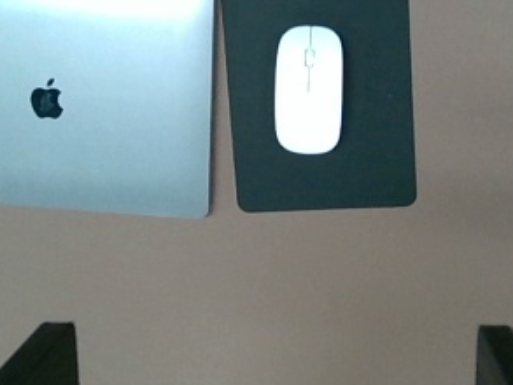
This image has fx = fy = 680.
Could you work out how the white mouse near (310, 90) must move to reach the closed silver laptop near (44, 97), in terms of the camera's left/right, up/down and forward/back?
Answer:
0.242 m left, then 0.006 m down, then 0.029 m forward.
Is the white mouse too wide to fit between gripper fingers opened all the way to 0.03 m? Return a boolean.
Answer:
True
